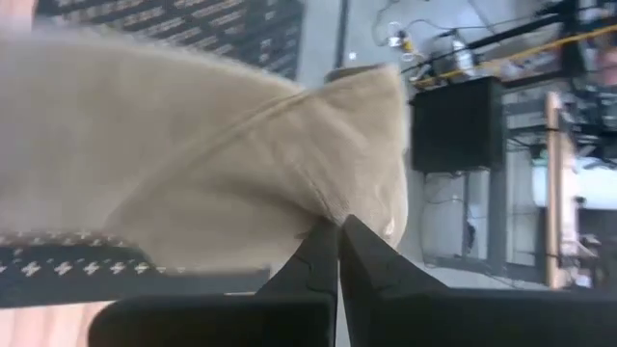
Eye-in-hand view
Question: Distance, pixel (x=570, y=175) to pixel (x=448, y=31) (m)?
Answer: 1.57

Question: What's the distance to pixel (x=445, y=177) from the camera position (m)?
Answer: 2.54

Question: Does the camera see pixel (x=488, y=77) from a shorter distance than pixel (x=448, y=31)? (yes/no)
Answer: yes

Question: closer to camera: pixel (x=604, y=242) or pixel (x=295, y=34)?
Answer: pixel (x=295, y=34)

Question: Quick one: depth of pixel (x=133, y=38) (m)?
Answer: 0.36

Question: What's the depth to pixel (x=570, y=175) (m)?
Answer: 2.17

